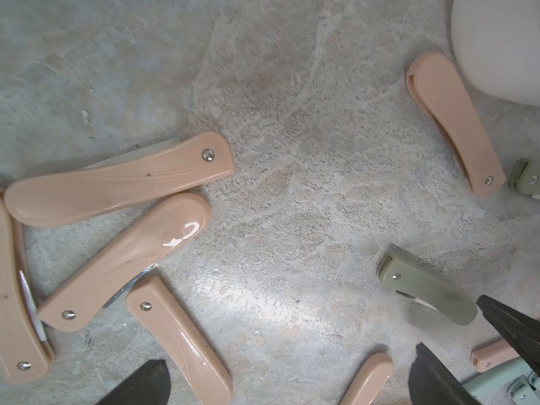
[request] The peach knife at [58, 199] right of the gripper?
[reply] Nope.
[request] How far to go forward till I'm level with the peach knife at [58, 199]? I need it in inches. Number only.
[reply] 1.6
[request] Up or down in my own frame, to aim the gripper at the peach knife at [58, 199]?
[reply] up
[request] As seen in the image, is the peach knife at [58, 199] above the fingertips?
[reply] Yep.
